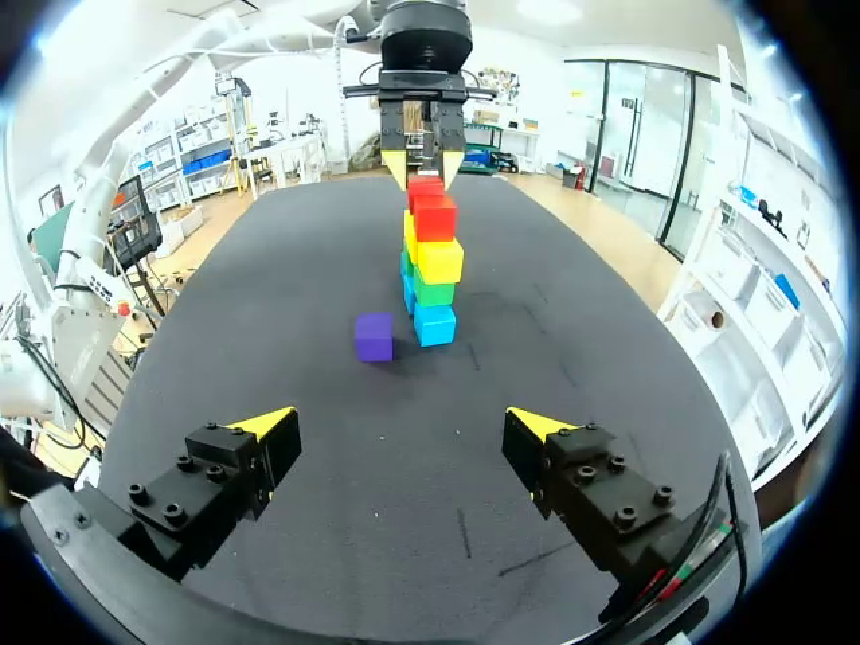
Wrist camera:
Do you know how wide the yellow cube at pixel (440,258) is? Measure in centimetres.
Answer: Something like 3.6 cm.
